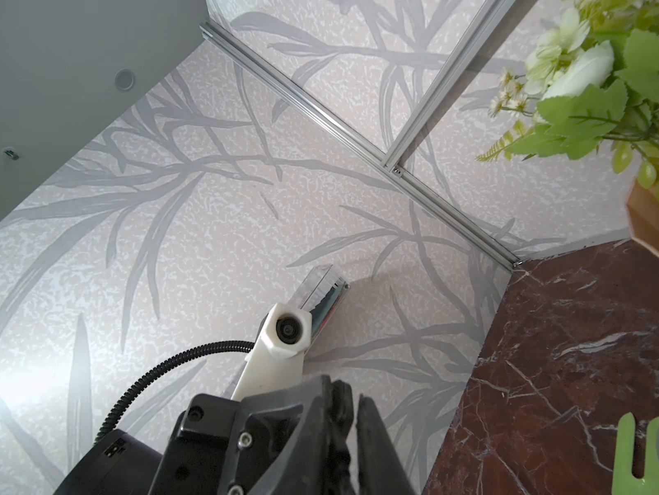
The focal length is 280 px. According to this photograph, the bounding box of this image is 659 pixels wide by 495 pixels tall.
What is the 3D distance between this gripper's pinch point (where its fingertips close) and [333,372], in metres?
0.54

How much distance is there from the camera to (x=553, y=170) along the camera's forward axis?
47.7 cm

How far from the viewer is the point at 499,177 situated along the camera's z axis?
55.2 cm

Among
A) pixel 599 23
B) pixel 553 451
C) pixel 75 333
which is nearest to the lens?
pixel 599 23

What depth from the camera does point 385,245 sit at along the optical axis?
68.1cm

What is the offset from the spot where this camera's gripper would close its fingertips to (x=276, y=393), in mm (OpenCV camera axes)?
(-30, 16, 44)

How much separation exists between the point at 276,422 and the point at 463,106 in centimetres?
53.7

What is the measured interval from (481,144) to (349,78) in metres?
0.29

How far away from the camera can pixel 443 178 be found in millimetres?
645

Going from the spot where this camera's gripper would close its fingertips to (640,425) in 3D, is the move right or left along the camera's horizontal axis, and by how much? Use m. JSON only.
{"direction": "right", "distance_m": 0.343}

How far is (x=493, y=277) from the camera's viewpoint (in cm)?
70.2

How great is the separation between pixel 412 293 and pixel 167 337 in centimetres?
53.4

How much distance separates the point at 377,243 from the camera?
678mm

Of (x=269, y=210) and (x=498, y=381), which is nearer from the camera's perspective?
(x=498, y=381)

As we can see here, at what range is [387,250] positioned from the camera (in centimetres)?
67.8

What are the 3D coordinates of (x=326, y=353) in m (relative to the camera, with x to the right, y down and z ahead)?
(-0.005, 0.216, 0.605)

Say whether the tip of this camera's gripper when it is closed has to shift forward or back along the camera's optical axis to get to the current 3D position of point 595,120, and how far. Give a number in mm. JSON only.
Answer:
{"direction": "forward", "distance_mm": 108}

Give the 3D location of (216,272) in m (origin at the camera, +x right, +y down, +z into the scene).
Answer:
(-0.240, 0.049, 0.601)

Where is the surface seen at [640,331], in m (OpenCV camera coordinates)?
(0.406, 0.102, 0.346)

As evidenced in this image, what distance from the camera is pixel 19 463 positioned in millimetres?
484

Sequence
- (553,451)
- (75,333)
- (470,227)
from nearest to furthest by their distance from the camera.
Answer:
(553,451) → (75,333) → (470,227)

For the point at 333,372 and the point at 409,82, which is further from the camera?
the point at 333,372

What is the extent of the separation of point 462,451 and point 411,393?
0.473 ft

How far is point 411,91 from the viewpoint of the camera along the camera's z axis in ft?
1.70

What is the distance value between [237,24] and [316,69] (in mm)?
219

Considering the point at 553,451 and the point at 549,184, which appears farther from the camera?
the point at 549,184

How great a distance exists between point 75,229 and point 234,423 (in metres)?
0.63
